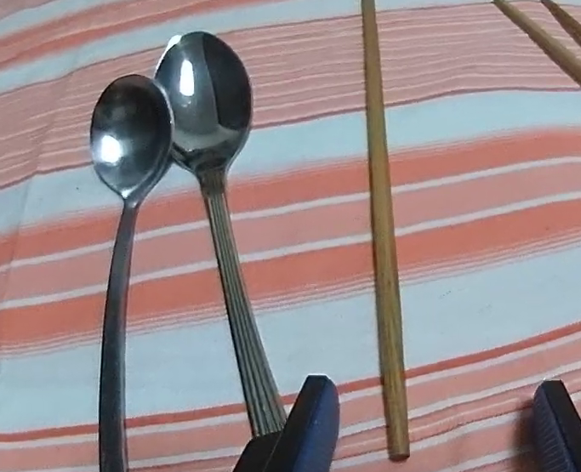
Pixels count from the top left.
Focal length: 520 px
Which one is less deep in the scene, pixel (6, 259) or pixel (406, 5)? Tell me briefly. Should be pixel (6, 259).
Which one is less deep in the scene, pixel (379, 152) or pixel (523, 33)? Tell me briefly. Should be pixel (379, 152).
Which one is less deep in the scene, pixel (507, 198) or pixel (36, 81)? Tell me briefly. Should be pixel (507, 198).
What depth does the camera see pixel (378, 468) at? Tell me briefly. 4.4 inches or so.
Tell me how far it is between pixel (6, 259) and pixel (507, 198). Tell me briefly. Roughly 6.9 inches in a straight line.
distance pixel (379, 152) and pixel (523, 33)
Answer in a sentence. That's roughly 4.6 inches.
